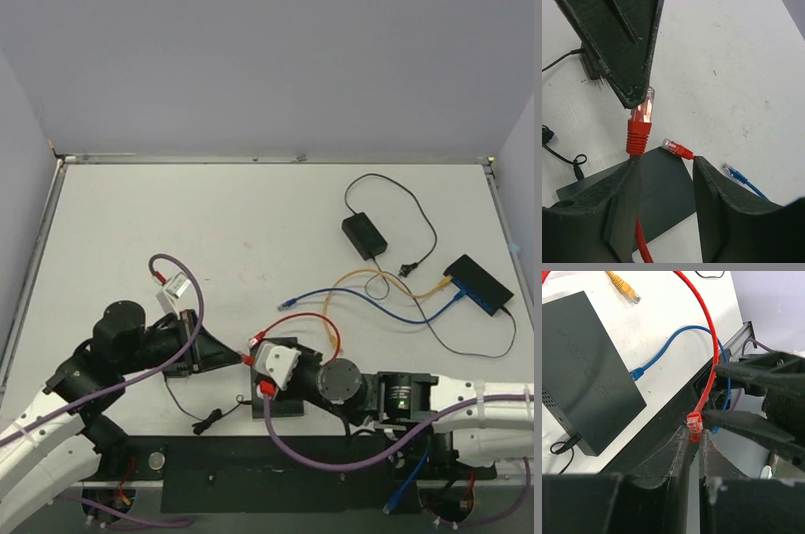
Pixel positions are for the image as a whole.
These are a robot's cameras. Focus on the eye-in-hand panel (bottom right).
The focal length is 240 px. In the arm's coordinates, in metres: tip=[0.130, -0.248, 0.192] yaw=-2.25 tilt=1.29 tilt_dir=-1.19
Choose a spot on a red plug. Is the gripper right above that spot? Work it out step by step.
Red plug: at (694, 424)
Going straight down, the gripper lands at: (543, 430)
Offset right in the picture ≈ 0.001 m
Offset up in the picture ≈ 0.005 m
Picture right, in the arm's axes = (cos(yaw), sin(yaw)) = (cos(-2.25), sin(-2.25)) = (-0.628, -0.778)
Picture up, in the arm's axes = (-sin(yaw), cos(yaw)) = (0.778, -0.628)
Move = offset right · picture right + offset up · picture up = 0.001 · (-0.628, -0.778) + 0.005 · (0.778, -0.628) = (0.003, -0.004) m
New position = tip + move = (0.130, -0.248) + (0.003, -0.004) = (0.133, -0.252) m
Distance to move = √(0.003² + (-0.004)²) = 0.005 m
Lined up (within 0.02 m)? 0.005 < 0.02, so yes
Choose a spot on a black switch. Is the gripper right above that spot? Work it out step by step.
Black switch: at (565, 364)
Going straight down, the gripper lands at: (543, 430)
Offset right in the picture ≈ 0.004 m
Offset up in the picture ≈ 0.067 m
Picture right, in the arm's axes = (cos(yaw), sin(yaw)) = (cos(-2.25), sin(-2.25)) = (-0.628, -0.778)
Picture up, in the arm's axes = (-sin(yaw), cos(yaw)) = (0.778, -0.628)
Move = offset right · picture right + offset up · picture up = 0.004 · (-0.628, -0.778) + 0.067 · (0.778, -0.628) = (0.050, -0.045) m
New position = tip + move = (0.130, -0.248) + (0.050, -0.045) = (0.180, -0.293) m
Distance to move = √(0.050² + (-0.045)²) = 0.067 m
Lined up (within 0.02 m)? 0.067 ≥ 0.02, so no
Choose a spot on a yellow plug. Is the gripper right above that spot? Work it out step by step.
Yellow plug: at (623, 286)
Going straight down, the gripper lands at: (543, 430)
Offset right in the picture ≈ 0.079 m
Offset up in the picture ≈ 0.197 m
Picture right, in the arm's axes = (cos(yaw), sin(yaw)) = (cos(-2.25), sin(-2.25)) = (-0.628, -0.778)
Picture up, in the arm's axes = (-sin(yaw), cos(yaw)) = (0.778, -0.628)
Move = offset right · picture right + offset up · picture up = 0.079 · (-0.628, -0.778) + 0.197 · (0.778, -0.628) = (0.104, -0.185) m
New position = tip + move = (0.130, -0.248) + (0.104, -0.185) = (0.234, -0.433) m
Distance to move = √(0.104² + (-0.185)²) = 0.212 m
Lined up (within 0.02 m)? 0.212 ≥ 0.02, so no
